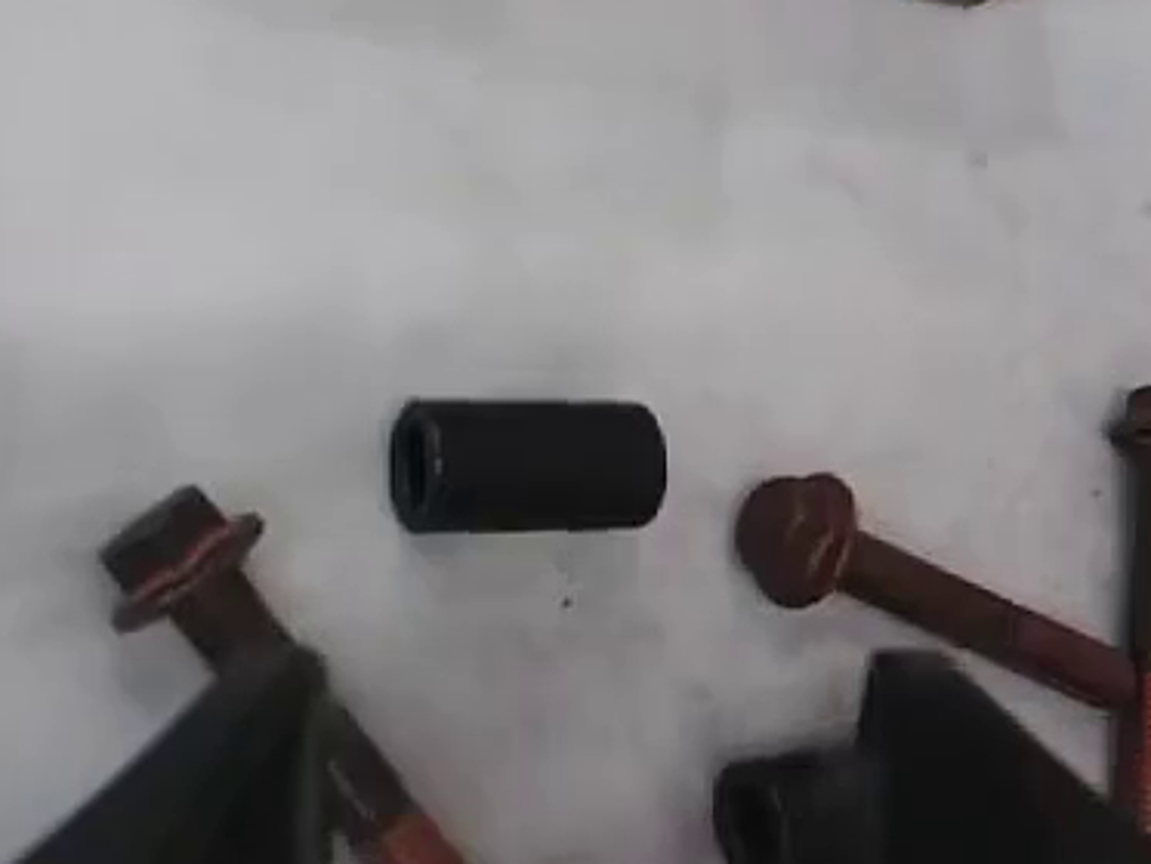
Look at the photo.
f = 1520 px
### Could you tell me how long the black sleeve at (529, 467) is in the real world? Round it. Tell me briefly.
About 4 centimetres.

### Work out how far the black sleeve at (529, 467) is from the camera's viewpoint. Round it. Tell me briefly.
Around 20 centimetres.

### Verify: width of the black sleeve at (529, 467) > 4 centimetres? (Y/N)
N.

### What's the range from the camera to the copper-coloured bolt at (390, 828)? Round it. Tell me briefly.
About 19 centimetres.

